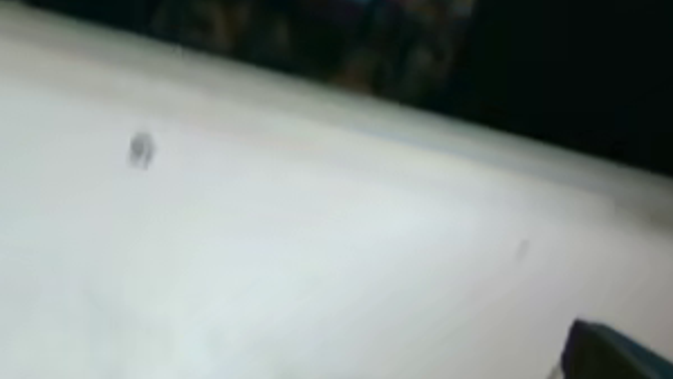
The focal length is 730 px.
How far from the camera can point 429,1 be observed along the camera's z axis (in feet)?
1.668

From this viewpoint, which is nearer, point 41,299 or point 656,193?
point 41,299

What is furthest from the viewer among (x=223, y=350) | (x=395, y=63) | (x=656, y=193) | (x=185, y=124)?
(x=656, y=193)

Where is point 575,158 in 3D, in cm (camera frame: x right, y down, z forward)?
(16.7, -2.5, 57.4)

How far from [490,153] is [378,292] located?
12.8 cm

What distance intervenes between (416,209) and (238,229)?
0.412 ft

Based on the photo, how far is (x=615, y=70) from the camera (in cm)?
55.4

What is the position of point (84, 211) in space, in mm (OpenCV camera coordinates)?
(-177, 17, 496)

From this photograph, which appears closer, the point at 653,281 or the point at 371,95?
the point at 371,95

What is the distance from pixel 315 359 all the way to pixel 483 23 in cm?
27.3

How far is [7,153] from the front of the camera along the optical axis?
47.0 centimetres

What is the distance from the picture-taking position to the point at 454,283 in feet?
1.866

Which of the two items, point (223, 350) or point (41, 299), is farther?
point (223, 350)

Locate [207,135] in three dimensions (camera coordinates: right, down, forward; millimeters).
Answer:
(-88, -36, 493)

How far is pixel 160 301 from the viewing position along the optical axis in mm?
533

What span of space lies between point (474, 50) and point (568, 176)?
11.7cm

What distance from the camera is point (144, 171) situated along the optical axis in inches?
19.44

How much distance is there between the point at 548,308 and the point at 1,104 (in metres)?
0.421

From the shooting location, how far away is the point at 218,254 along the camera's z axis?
1.729 ft

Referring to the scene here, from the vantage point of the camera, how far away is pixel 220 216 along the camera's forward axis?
516 millimetres

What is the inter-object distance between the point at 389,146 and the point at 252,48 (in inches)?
4.59

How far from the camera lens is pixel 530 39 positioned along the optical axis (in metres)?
0.533

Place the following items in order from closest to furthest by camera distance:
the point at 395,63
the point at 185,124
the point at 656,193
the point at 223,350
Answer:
1. the point at 185,124
2. the point at 395,63
3. the point at 223,350
4. the point at 656,193
